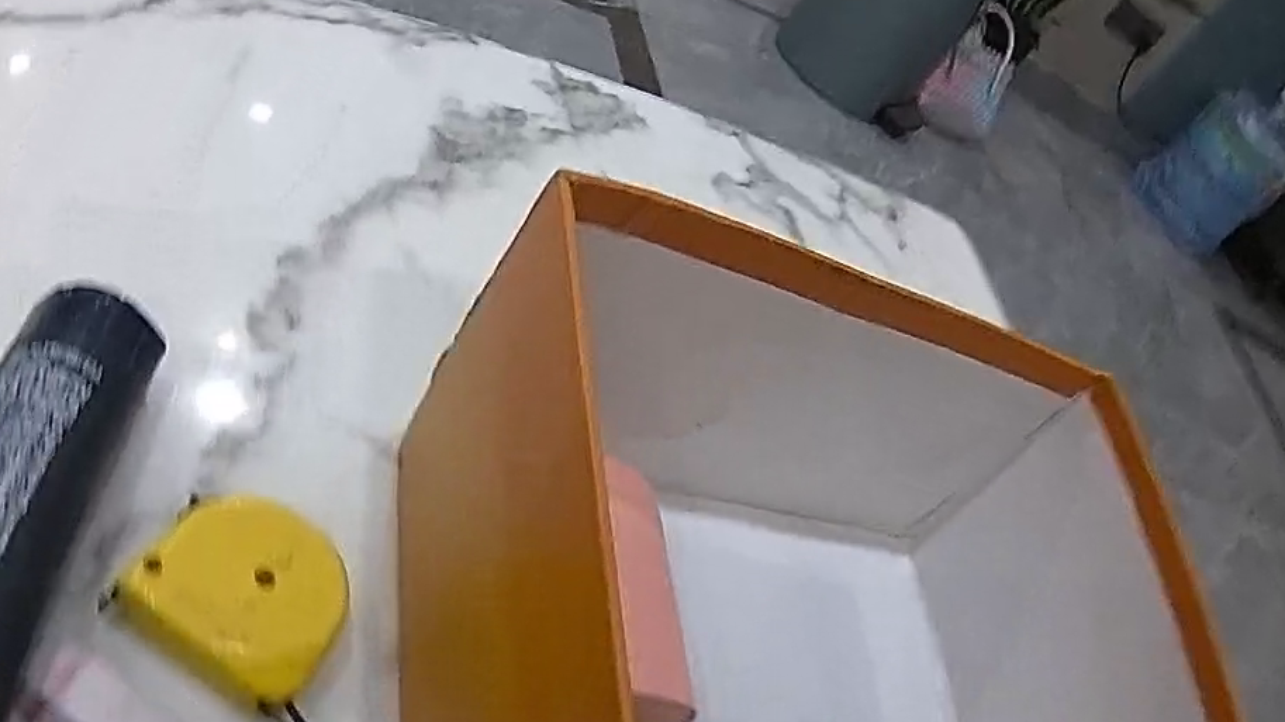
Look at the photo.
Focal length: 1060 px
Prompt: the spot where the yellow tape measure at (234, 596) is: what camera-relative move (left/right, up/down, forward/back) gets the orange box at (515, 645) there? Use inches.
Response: left by 2.8, then up by 0.2, then forward by 1.7

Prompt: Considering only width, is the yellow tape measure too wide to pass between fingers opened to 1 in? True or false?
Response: True.

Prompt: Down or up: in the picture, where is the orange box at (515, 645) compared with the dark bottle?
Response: down

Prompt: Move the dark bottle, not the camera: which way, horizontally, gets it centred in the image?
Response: right

